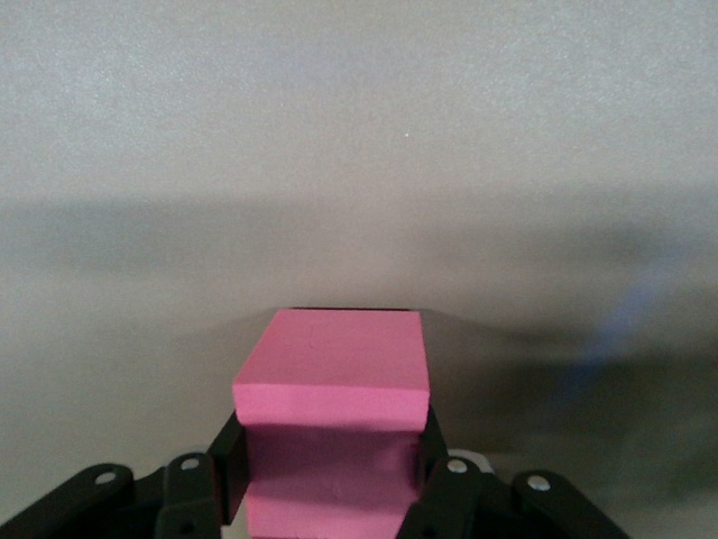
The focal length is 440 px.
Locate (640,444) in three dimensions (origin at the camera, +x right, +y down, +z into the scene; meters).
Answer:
(0.130, 0.080, 0.202)

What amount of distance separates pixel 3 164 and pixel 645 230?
262 mm

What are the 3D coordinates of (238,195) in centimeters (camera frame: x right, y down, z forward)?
(-5.0, -3.2, 17.6)

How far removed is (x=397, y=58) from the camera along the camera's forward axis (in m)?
0.160

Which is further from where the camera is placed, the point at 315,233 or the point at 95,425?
the point at 95,425

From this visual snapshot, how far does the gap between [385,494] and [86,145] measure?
17.3cm

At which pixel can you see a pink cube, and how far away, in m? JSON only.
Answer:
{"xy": [333, 393], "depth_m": 0.129}

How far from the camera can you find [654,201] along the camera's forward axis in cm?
17.1

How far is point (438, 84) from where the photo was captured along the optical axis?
0.162 m

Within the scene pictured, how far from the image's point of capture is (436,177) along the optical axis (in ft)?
0.563

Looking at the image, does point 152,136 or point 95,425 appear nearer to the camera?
point 152,136

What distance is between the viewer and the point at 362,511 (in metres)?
0.142

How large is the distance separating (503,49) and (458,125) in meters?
0.030

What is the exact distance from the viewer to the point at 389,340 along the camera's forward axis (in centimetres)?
15.8

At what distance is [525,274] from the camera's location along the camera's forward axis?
0.595 ft

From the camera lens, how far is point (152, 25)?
0.159 metres

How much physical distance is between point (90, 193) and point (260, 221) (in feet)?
0.235

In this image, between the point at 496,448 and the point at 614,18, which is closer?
the point at 614,18
